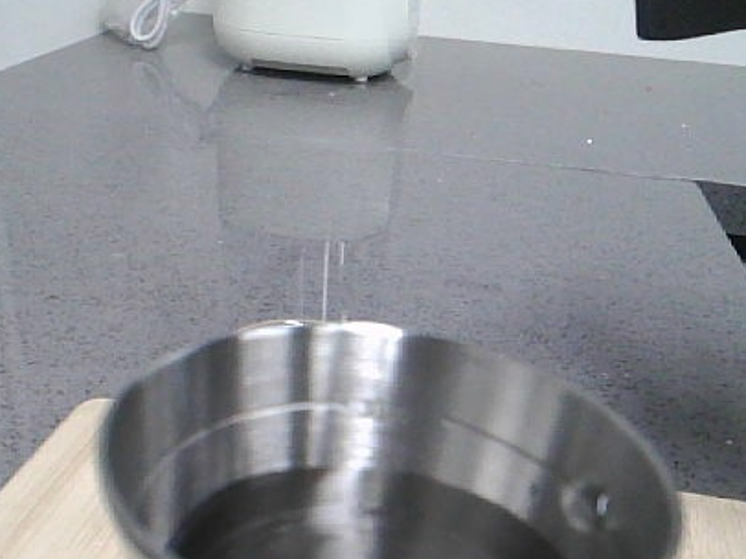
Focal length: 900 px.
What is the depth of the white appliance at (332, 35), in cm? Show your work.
True size ≈ 20.4 cm
Opposite edges: (217, 35), (416, 35)
Size in the image = 416 − 217 = 199 px
Depth = focal length × true size / size in the image = 900 × 20.4 / 199 = 92.3 cm
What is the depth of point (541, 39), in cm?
120.5
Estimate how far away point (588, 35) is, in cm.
119.6
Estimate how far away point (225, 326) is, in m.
0.432
